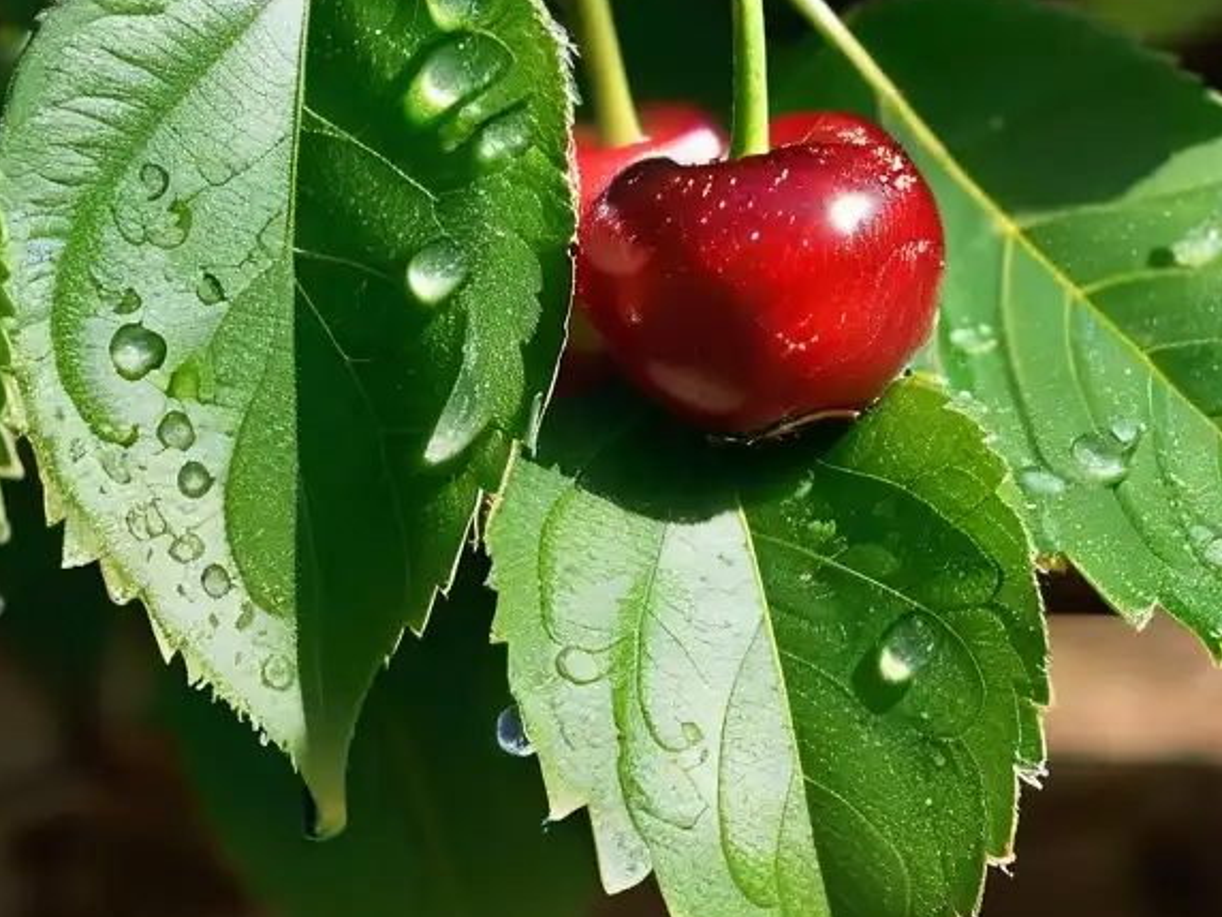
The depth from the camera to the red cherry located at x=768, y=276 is 19.0 cm.
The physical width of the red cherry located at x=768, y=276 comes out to 2.3 cm.
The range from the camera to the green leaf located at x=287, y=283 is 18.7 cm.
